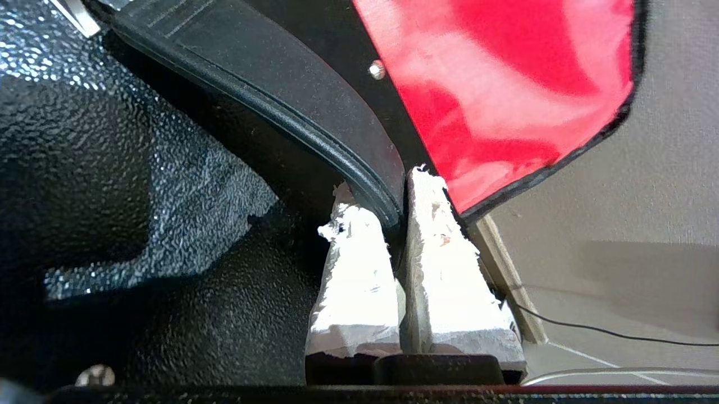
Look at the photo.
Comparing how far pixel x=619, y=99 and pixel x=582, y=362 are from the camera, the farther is pixel x=582, y=362.
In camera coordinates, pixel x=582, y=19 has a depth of 9.3 inches.
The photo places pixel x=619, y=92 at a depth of 10.9 inches.
